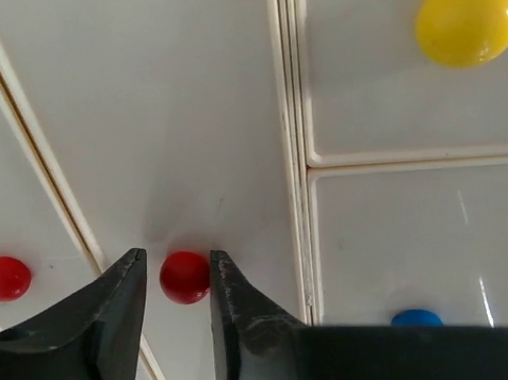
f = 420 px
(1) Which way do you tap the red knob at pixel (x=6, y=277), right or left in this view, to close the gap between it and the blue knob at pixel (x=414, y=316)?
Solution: Right
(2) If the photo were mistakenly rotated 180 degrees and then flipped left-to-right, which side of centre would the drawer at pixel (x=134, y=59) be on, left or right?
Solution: Left
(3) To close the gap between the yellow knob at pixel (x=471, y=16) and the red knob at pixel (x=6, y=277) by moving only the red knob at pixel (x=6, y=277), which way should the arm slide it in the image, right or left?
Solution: Right
